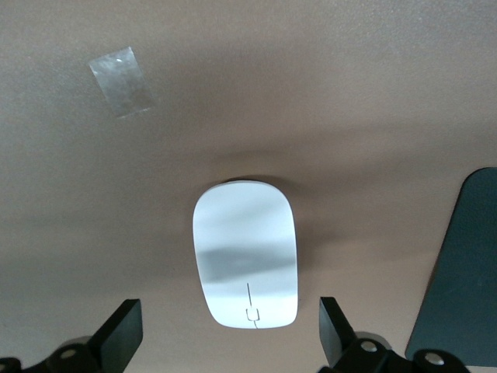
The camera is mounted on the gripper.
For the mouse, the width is 5.9 cm.
